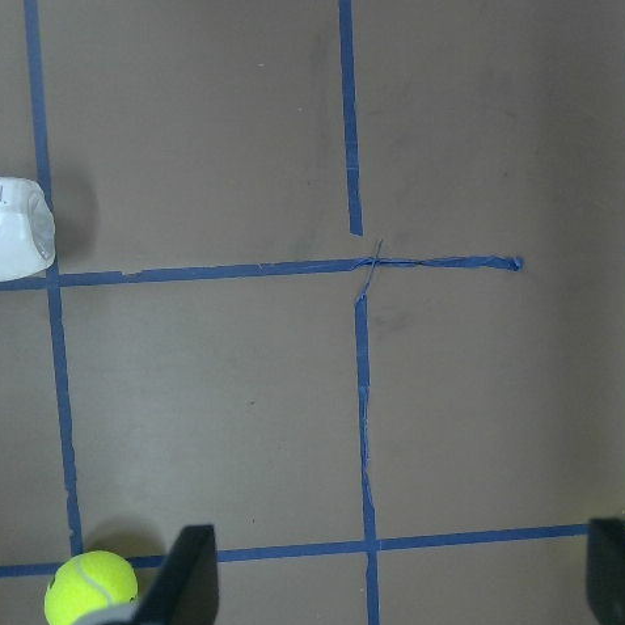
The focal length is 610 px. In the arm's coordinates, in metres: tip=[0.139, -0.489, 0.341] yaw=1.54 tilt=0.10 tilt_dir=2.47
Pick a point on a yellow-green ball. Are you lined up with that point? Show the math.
Yellow-green ball: pixel (97, 579)
Where the gripper would land: (346, 376)
Offset right in the picture: about -0.192 m
Offset up in the picture: about -0.144 m
Picture right, in the arm's axes = (cos(yaw), sin(yaw)) = (cos(1.54), sin(1.54)) = (0.031, 1.000)
Picture up, in the arm's axes = (-sin(yaw), cos(yaw)) = (-1.000, 0.031)
Move = offset right * picture right + offset up * picture up = -0.192 * (0.031, 1.000) + (-0.144) * (-1.000, 0.031) = (0.138, -0.196) m
New position = tip + move = (0.139, -0.489) + (0.138, -0.196) = (0.277, -0.685) m
Distance to move = sqrt(0.138^2 + (-0.196)^2) = 0.240 m
Lined up (within 0.02 m)? 0.240 >= 0.02, so no
